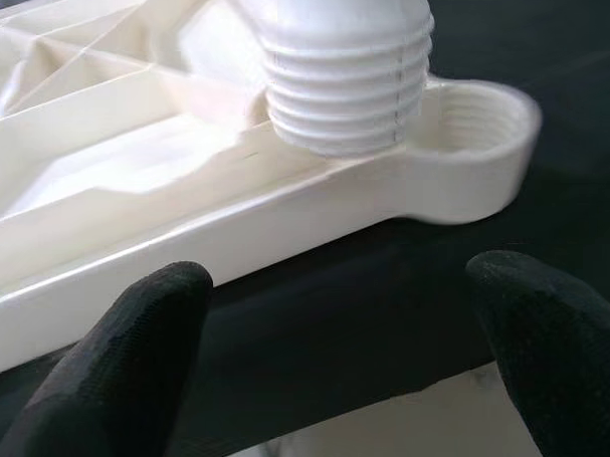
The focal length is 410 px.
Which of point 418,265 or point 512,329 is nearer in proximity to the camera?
point 512,329

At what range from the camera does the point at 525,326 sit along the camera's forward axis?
7.6cm

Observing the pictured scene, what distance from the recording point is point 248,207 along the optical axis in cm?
15.9

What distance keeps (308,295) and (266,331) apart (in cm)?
2.5

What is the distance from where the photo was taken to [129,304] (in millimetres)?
74

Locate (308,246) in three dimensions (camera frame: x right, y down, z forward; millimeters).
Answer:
(1, 8, 191)

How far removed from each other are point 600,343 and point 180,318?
0.07 metres

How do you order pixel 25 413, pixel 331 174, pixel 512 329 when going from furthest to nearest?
pixel 331 174 → pixel 512 329 → pixel 25 413

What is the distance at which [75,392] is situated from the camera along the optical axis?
0.06 m

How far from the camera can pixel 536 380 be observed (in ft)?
0.24

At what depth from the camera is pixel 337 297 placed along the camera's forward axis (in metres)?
0.19

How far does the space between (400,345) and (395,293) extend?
0.087 ft

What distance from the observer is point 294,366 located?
0.629 ft

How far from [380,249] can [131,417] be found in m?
0.15

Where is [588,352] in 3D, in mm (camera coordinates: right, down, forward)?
(44, 19, 63)

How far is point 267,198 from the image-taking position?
159mm

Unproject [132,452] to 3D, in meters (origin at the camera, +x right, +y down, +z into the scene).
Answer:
(-0.027, 0.035, 0.064)

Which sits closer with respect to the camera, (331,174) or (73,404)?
(73,404)

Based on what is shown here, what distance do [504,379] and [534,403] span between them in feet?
0.04

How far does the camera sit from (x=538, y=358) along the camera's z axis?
73 mm

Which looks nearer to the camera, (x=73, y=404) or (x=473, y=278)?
(x=73, y=404)

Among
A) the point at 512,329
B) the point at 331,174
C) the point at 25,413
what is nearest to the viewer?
the point at 25,413
